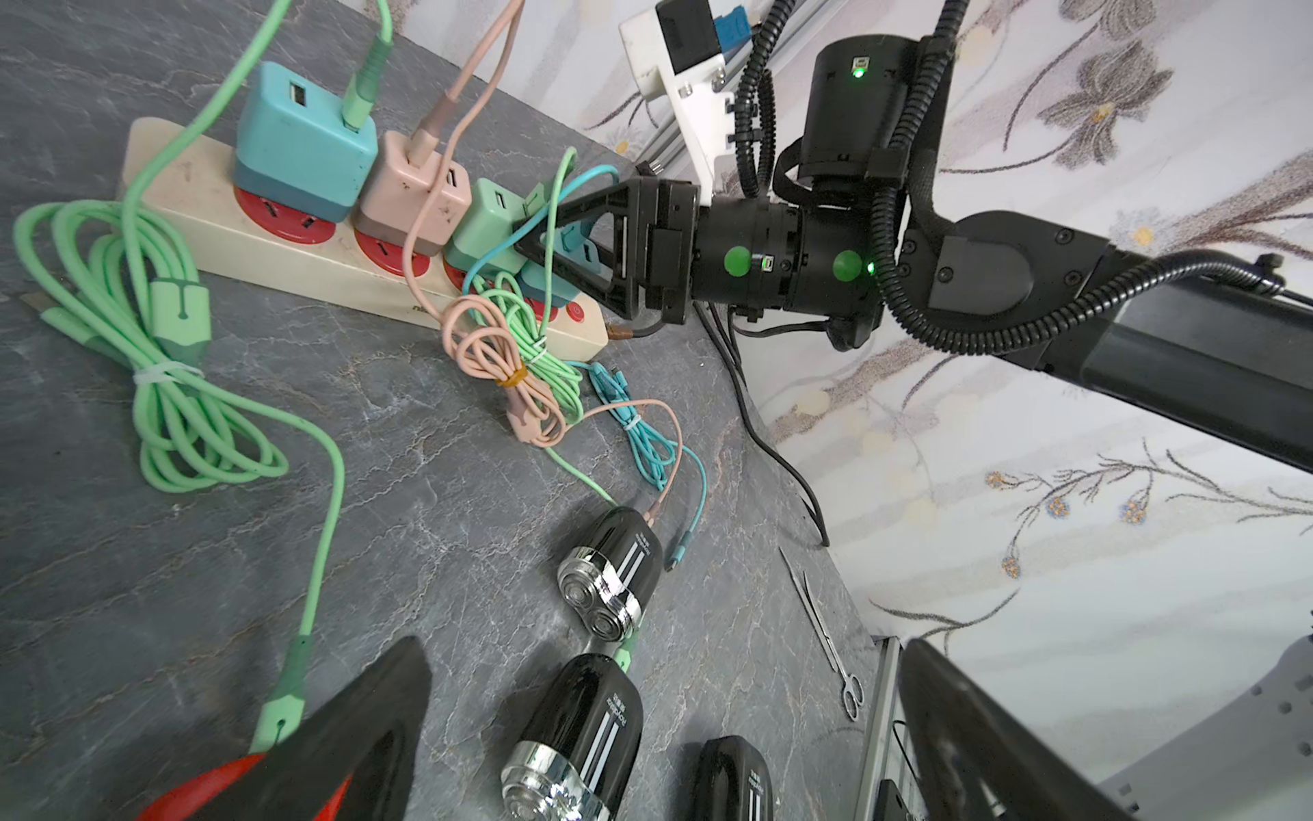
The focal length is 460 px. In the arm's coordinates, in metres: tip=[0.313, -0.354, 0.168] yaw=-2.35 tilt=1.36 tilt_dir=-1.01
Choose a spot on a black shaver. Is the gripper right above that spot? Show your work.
Black shaver: pixel (567, 767)
Spot straight below the gripper: (360, 767)
Gap right in the image ≈ 0.070 m
Gap up in the image ≈ 0.005 m
Image right, in the arm's axes = (cos(yaw), sin(yaw)) = (cos(-2.35), sin(-2.35)) = (-0.703, -0.711)
Image up, in the arm's axes = (-sin(yaw), cos(yaw)) = (0.711, -0.703)
Move = gap right × image right + gap up × image up = 0.070 × (-0.703, -0.711) + 0.005 × (0.711, -0.703) = (-0.046, -0.053) m
Target = tip + move = (0.313, -0.354) + (-0.046, -0.053) = (0.267, -0.407) m
Length of the move = √((-0.046)² + (-0.053)²) = 0.070 m
Lined up (within 0.02 m)? 0.070 ≥ 0.02, so no
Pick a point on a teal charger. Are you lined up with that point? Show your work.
Teal charger: pixel (303, 158)
Spot straight below the gripper: (360, 767)
Gap right in the image ≈ -0.128 m
Gap up in the image ≈ 0.168 m
Image right, in the arm's axes = (cos(yaw), sin(yaw)) = (cos(-2.35), sin(-2.35)) = (-0.703, -0.711)
Image up, in the arm's axes = (-sin(yaw), cos(yaw)) = (0.711, -0.703)
Move = gap right × image right + gap up × image up = -0.128 × (-0.703, -0.711) + 0.168 × (0.711, -0.703) = (0.209, -0.027) m
Target = tip + move = (0.313, -0.354) + (0.209, -0.027) = (0.522, -0.381) m
Length of the move = √(0.209² + (-0.027)²) = 0.211 m
Lined up (within 0.02 m)? 0.211 ≥ 0.02, so no
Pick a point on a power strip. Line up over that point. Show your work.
Power strip: pixel (330, 271)
Spot straight below the gripper: (360, 767)
Gap right in the image ≈ -0.102 m
Gap up in the image ≈ 0.164 m
Image right, in the arm's axes = (cos(yaw), sin(yaw)) = (cos(-2.35), sin(-2.35)) = (-0.703, -0.711)
Image up, in the arm's axes = (-sin(yaw), cos(yaw)) = (0.711, -0.703)
Move = gap right × image right + gap up × image up = -0.102 × (-0.703, -0.711) + 0.164 × (0.711, -0.703) = (0.188, -0.043) m
Target = tip + move = (0.313, -0.354) + (0.188, -0.043) = (0.501, -0.397) m
Length of the move = √(0.188² + (-0.043)²) = 0.193 m
Lined up before moving (within 0.02 m)? 0.193 ≥ 0.02, so no
